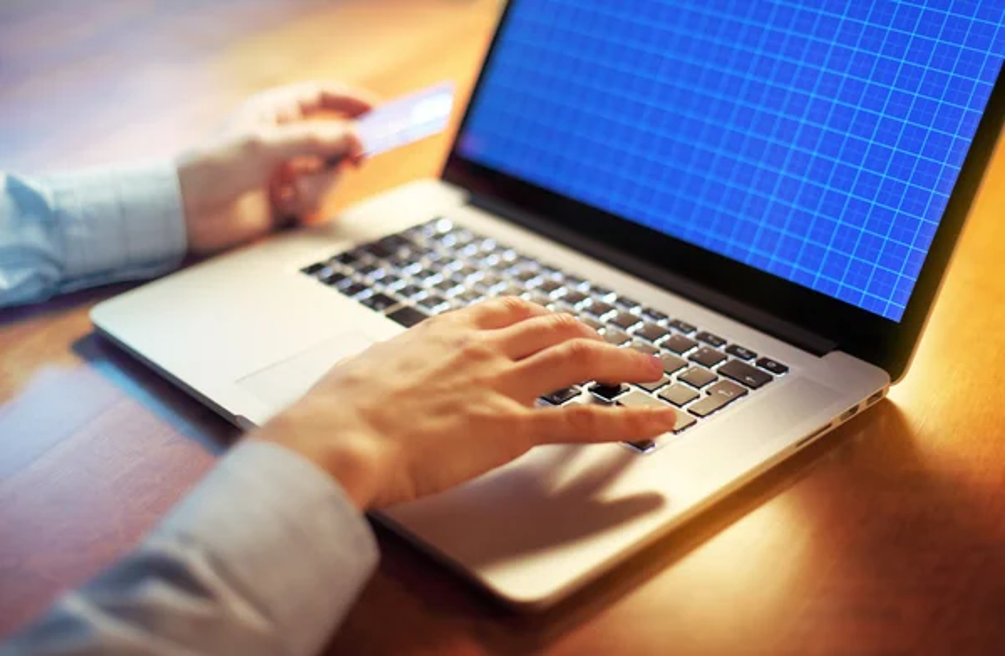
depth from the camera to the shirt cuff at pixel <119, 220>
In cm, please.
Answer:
85 centimeters from the camera.
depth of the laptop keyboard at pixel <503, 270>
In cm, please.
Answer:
83 centimeters from the camera.
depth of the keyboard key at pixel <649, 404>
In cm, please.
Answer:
72 centimeters from the camera.
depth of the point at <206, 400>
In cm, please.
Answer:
74 centimeters from the camera.
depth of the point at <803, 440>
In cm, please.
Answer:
71 centimeters from the camera.
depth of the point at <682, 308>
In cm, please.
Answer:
79 centimeters from the camera.
